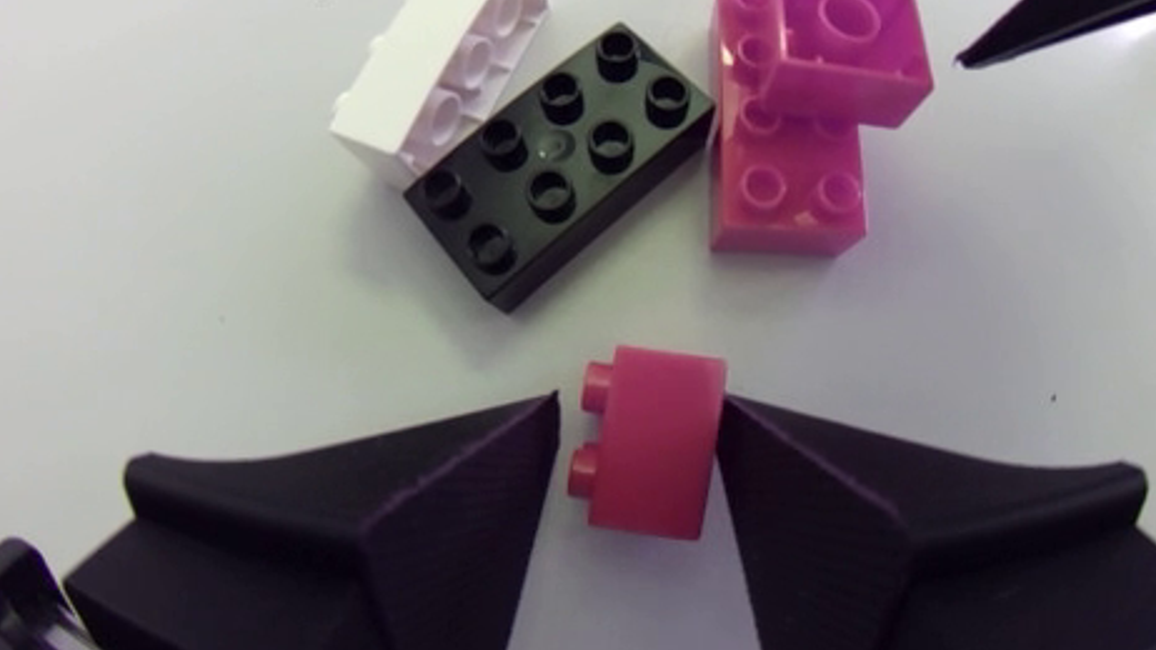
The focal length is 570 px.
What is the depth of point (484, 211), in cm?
11.4
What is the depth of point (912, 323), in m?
0.125
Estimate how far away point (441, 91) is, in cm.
11.1
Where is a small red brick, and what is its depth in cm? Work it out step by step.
Location: (659, 451)
Edge pixels: (597, 434), (713, 451)
Size in the image = √((713 - 597)² + (451 - 434)²) = 117 px
Physical size ≈ 1.9 cm
Distance = focal length × physical size / size in the image = 570 × 1.9 / 117 = 9.3 cm
